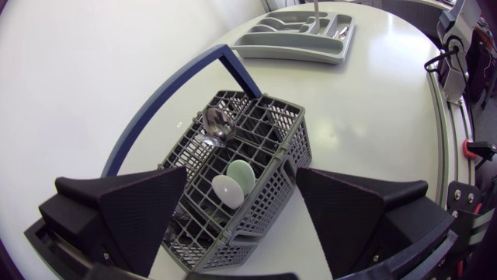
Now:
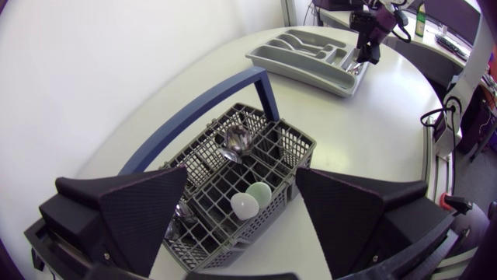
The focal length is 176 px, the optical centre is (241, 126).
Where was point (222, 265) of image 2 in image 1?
[232, 264]
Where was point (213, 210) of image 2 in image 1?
[206, 203]
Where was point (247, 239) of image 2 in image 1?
[253, 231]
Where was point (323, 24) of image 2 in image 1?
[305, 2]
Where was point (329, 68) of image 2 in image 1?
[314, 39]
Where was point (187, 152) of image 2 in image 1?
[177, 150]
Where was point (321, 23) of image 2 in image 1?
[302, 2]
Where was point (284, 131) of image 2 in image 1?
[269, 105]
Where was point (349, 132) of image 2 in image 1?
[349, 97]
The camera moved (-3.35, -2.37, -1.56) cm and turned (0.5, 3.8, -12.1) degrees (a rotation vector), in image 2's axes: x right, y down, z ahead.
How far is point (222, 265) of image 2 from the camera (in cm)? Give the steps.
In image 1: (232, 264)
Lens distortion: too large to triangulate
Depth by eye ≈ 19.5 cm
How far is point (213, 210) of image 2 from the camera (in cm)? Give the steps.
In image 1: (206, 203)
Lens distortion: too large to triangulate
Depth by eye ≈ 18.6 cm
